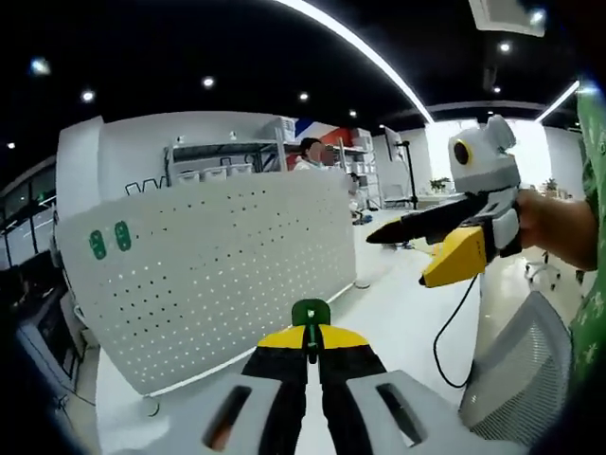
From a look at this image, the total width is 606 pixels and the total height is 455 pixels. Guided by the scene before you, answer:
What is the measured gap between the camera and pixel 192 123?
7.289 ft

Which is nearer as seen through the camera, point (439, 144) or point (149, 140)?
point (149, 140)

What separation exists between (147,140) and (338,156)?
11.201 feet

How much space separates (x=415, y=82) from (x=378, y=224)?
338.0 centimetres

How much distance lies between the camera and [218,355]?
325mm

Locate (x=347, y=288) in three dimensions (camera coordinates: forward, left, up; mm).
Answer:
(618, -127, -182)

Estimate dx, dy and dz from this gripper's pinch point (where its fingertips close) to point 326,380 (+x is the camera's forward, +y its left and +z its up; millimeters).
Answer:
(-68, -9, -2)

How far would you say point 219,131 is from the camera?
2.54 metres

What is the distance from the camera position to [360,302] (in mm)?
526

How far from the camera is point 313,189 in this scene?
1.612ft

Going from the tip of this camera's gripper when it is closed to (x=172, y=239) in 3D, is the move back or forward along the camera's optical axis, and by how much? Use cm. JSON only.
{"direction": "forward", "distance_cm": 14.8}

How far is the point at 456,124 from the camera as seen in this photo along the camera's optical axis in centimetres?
365.8

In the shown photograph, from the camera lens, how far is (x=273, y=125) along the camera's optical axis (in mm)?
2745

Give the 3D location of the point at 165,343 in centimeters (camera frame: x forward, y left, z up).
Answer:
(25.1, 26.0, -20.2)

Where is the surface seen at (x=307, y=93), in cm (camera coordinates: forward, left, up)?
(308.5, 2.3, 257.5)

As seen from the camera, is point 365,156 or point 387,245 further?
point 365,156

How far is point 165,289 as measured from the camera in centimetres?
26.2

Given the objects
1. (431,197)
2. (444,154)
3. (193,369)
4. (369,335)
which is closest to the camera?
(193,369)

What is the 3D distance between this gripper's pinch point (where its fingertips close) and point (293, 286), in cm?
34.7

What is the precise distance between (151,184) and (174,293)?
99.39 inches

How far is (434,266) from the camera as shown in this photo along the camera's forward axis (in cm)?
8.6

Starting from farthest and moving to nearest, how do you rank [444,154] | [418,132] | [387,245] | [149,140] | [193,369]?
[418,132] > [444,154] > [149,140] > [387,245] > [193,369]

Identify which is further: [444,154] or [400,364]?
[444,154]

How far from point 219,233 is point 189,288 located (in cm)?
11.3

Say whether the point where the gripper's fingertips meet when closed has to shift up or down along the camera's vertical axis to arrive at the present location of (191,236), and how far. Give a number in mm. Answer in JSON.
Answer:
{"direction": "up", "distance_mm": 43}

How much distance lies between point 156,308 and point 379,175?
5521 mm

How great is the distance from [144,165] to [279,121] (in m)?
2.04
